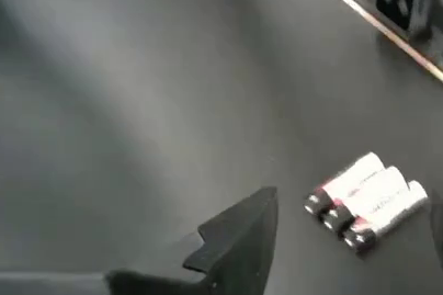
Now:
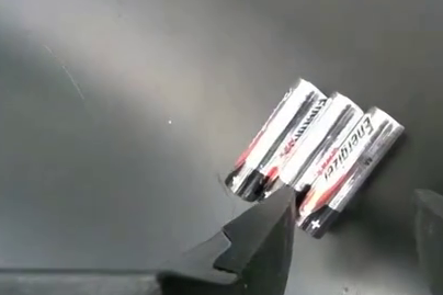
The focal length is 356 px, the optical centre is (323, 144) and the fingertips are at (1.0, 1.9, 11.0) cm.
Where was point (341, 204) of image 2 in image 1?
[380, 232]
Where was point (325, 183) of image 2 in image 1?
[370, 216]
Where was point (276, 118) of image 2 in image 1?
[349, 170]
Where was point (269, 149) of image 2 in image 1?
[339, 187]
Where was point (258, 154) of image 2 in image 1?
[331, 187]
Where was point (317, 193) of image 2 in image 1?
[365, 221]
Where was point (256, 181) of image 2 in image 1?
[325, 203]
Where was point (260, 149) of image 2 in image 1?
[333, 185]
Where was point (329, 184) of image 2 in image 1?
[373, 217]
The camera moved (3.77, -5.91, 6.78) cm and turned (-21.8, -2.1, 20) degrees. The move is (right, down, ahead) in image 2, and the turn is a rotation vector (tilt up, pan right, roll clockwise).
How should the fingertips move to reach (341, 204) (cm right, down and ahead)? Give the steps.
Same point in image 1: (380, 232)
Lens distortion: small
Corrected for the turn = (380, 232) rotated by (21.8, 2.1, -20) degrees = (396, 70)
Parallax in y = 70 - 204 = -134 px
Pixels from centre = 70 - 144 = -74 px
Depth = (focal length · move down - pixels from centre · move ahead) / parallax = (356 · (-5.91) - (-74) · 6.78) / (-134) = (-2103.96 - (-501.72)) / (-134) = -1602.24 / (-134) = 12.0 cm
Right of the camera = (x - centre x) · depth / focal length = (341 - 323) · 12.0 / 356 = 0.6 cm
Down from the camera = (y - centre y) · depth / focal length = (204 - 144) · 12.0 / 356 = 2.0 cm
From the fingertips = (right, down, depth) - fingertips = (0.6, 2.0, 12.0) - (1.0, 1.9, 11.0) = (-0.4, 0.1, 1.0) cm
Would closing now pinch that exact spot? maybe
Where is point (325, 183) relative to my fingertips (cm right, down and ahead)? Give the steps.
Same point in image 1: (370, 216)
Lens distortion: small
Corrected for the turn = (370, 216) rotated by (21.8, 2.1, -20) degrees = (382, 58)
Parallax in y = 58 - 183 = -125 px
Pixels from centre = 58 - 144 = -86 px
Depth = (focal length · move down - pixels from centre · move ahead) / parallax = (356 · (-5.91) - (-86) · 6.78) / (-125) = (-2103.96 - (-583.08)) / (-125) = -1520.88 / (-125) = 12.2 cm
Right of the camera = (x - centre x) · depth / focal length = (325 - 323) · 12.2 / 356 = 0.1 cm
Down from the camera = (y - centre y) · depth / focal length = (183 - 144) · 12.2 / 356 = 1.3 cm
From the fingertips = (right, down, depth) - fingertips = (0.1, 1.3, 12.2) - (1.0, 1.9, 11.0) = (-0.9, -0.6, 1.2) cm
Would closing now pinch that exact spot? maybe
